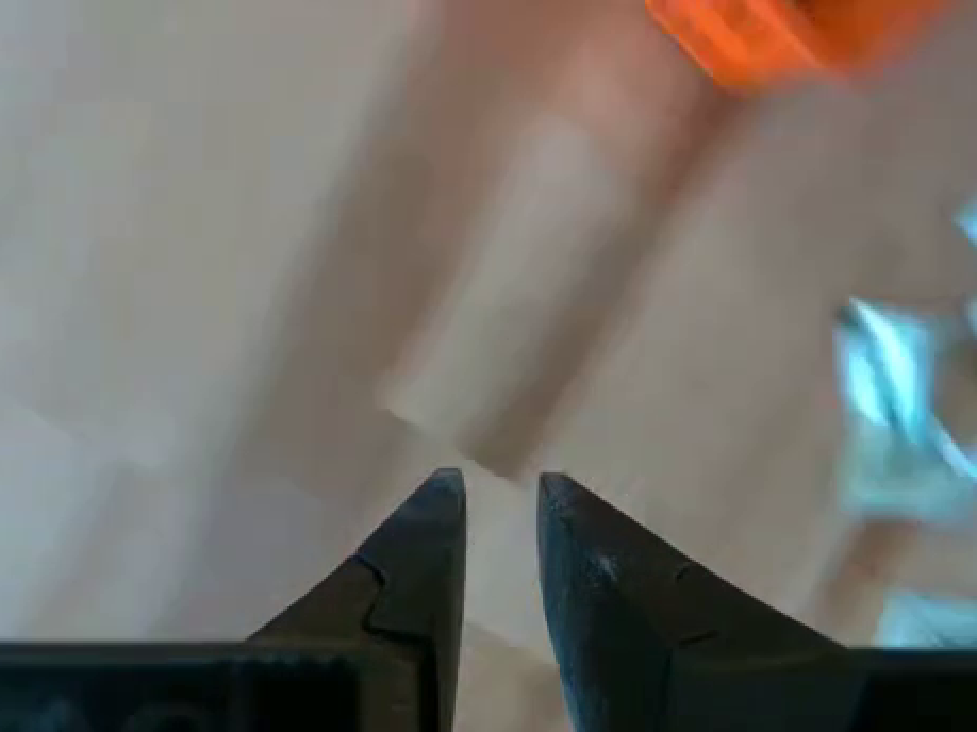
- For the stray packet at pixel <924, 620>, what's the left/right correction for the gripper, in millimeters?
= 128 to the right
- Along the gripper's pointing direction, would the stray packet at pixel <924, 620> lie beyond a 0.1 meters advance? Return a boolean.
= false
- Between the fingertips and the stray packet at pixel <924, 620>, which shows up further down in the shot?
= the stray packet at pixel <924, 620>
